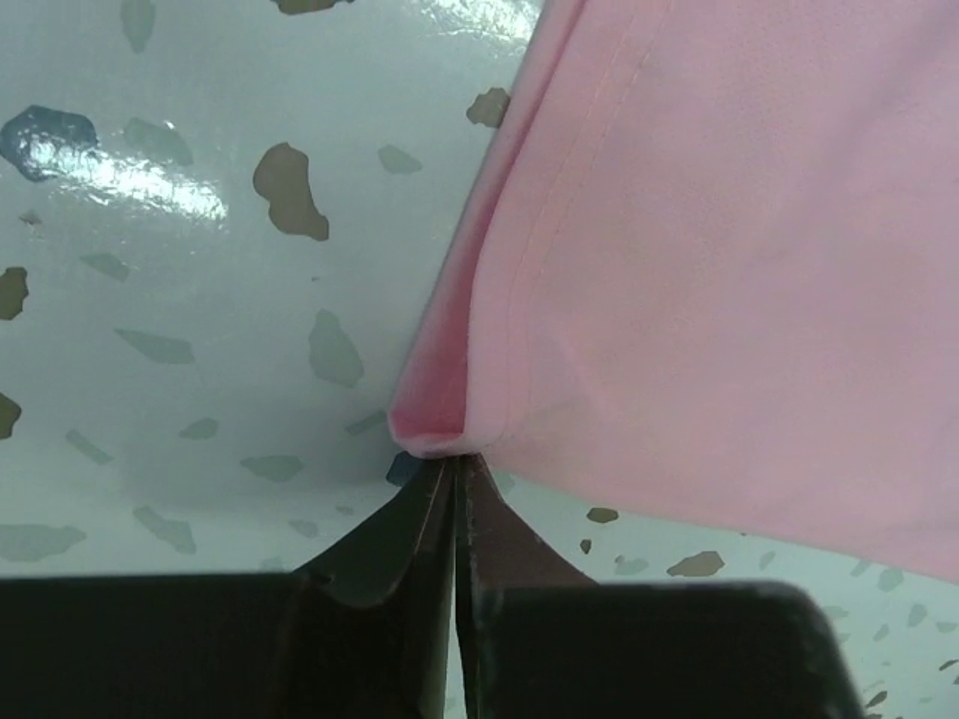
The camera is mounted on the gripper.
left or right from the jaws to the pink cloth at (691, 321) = right
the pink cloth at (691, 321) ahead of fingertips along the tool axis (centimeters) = 2.5
